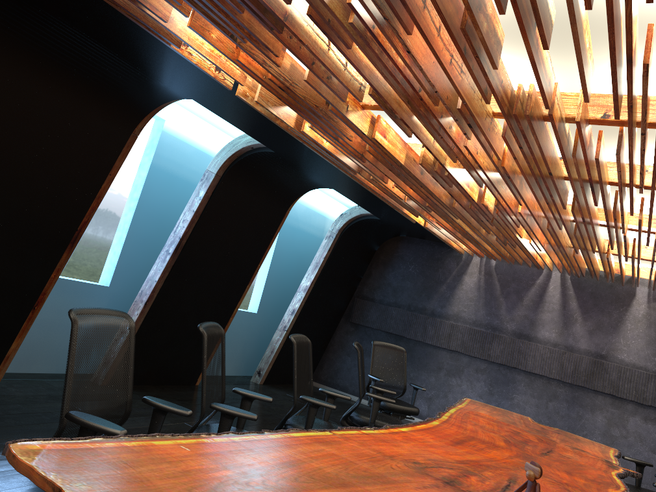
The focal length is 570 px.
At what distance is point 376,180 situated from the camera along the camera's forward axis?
6.19m

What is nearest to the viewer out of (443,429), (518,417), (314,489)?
(314,489)

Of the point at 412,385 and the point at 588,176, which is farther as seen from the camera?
the point at 412,385

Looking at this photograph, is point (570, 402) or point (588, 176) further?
point (570, 402)

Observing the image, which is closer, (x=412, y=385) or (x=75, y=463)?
(x=75, y=463)

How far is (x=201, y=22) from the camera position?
332 centimetres

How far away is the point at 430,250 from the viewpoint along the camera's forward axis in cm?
1054

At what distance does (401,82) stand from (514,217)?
346 cm

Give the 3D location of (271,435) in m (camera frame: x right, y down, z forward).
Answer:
(-0.30, 0.99, 3.20)

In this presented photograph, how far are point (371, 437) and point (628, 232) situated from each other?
3.96 metres

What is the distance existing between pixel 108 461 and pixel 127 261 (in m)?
5.49

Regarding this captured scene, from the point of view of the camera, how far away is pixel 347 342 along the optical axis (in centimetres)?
1094

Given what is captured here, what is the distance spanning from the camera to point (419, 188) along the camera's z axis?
6.03 metres

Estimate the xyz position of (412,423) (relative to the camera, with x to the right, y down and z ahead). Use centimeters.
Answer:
(67, 138, 475)

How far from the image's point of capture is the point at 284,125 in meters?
4.99

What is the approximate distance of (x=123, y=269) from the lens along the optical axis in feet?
24.1

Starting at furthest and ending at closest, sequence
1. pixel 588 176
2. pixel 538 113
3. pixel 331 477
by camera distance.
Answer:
pixel 588 176
pixel 538 113
pixel 331 477

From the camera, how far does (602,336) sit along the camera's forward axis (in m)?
9.05

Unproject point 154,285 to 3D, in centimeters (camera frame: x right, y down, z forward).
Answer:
(-201, 45, 677)

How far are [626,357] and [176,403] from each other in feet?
21.3

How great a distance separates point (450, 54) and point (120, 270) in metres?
5.58

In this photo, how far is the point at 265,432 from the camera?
3234mm

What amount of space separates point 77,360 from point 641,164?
3.53m
